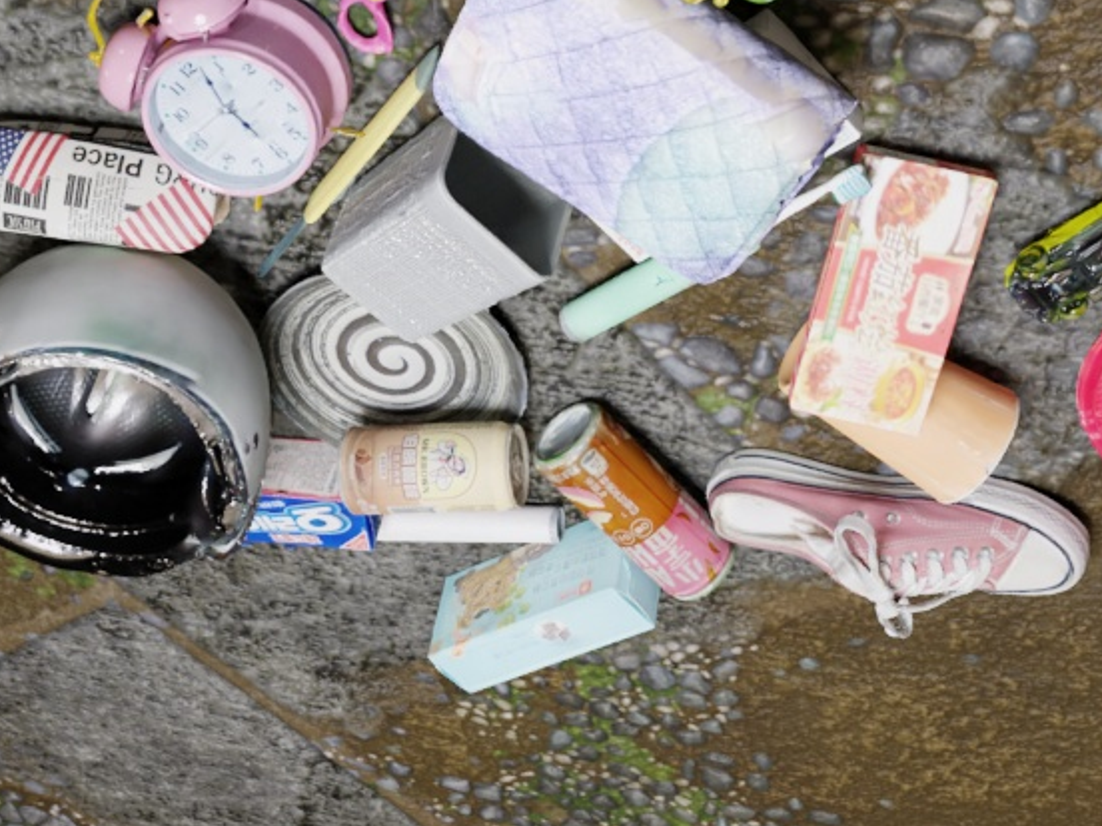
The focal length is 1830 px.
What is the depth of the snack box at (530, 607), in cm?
128.4
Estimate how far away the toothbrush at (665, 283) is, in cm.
104.5
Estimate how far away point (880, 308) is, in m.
0.998
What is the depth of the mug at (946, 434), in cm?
108.1
